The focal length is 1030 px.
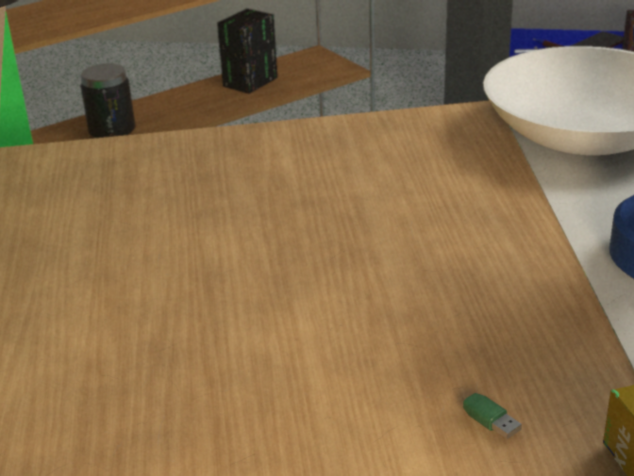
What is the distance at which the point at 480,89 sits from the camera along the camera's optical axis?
2305mm

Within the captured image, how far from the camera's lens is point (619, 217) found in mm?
717

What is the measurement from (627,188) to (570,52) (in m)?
0.186

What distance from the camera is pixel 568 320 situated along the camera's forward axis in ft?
2.229

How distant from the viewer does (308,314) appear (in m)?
0.696

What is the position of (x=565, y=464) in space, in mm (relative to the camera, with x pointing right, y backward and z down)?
(137, -570, 124)

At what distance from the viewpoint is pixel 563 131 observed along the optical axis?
814 mm

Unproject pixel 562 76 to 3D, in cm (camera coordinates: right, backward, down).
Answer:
(22.5, -94.9, -14.7)

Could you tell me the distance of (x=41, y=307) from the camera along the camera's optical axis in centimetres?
71.3

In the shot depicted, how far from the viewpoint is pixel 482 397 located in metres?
0.603

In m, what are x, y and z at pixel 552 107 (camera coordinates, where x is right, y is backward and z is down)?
(0.213, -0.936, -0.118)

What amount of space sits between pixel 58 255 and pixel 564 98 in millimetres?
475

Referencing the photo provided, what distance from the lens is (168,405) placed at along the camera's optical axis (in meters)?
0.622

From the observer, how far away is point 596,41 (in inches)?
96.42

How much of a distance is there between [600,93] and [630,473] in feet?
1.547
